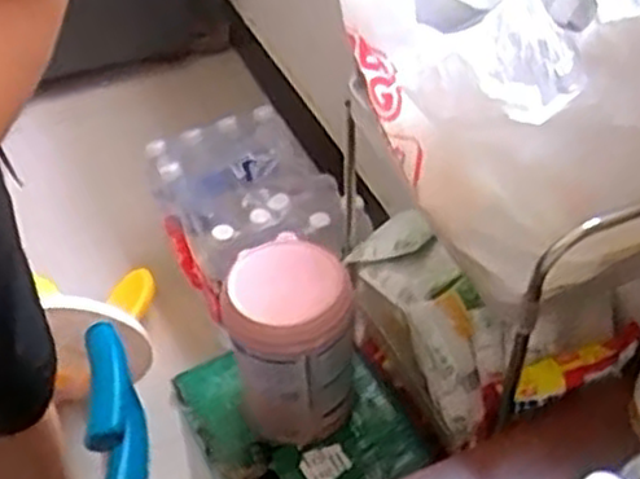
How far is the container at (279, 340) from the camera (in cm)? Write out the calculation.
Opposite edges: (287, 236), (287, 444)
Physical size ≈ 21.6 cm
Size in the image = 444 − 236 = 208 px
Focal length ≈ 910 px
Distance from the camera = focal length × physical size / size in the image = 910 × 21.6 / 208 = 94.5 cm
